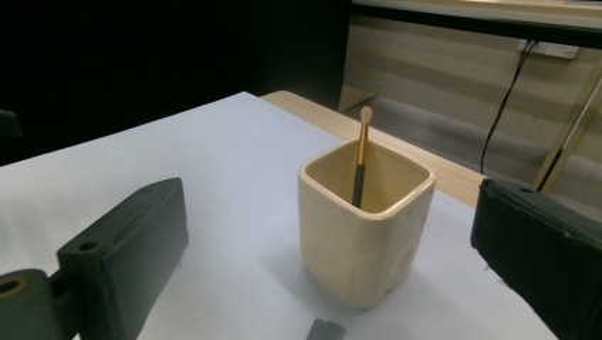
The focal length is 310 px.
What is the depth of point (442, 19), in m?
0.921
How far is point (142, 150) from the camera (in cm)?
47.0
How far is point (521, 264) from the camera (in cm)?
7.5
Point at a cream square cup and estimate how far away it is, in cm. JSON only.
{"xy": [358, 242], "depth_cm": 20.3}
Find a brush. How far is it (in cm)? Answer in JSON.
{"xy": [367, 111], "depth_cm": 25.8}
